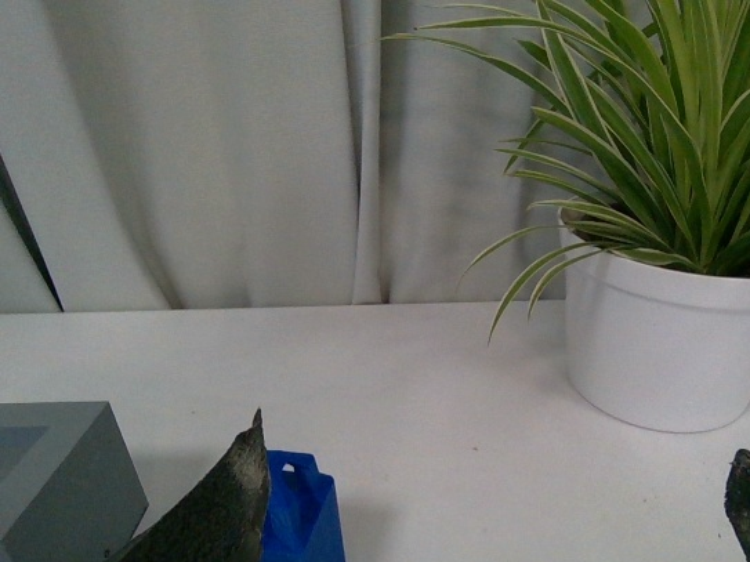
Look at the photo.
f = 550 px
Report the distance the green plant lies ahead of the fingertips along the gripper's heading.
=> Approx. 0.244 metres.
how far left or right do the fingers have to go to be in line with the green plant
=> 0.142 metres right to line up with the green plant.
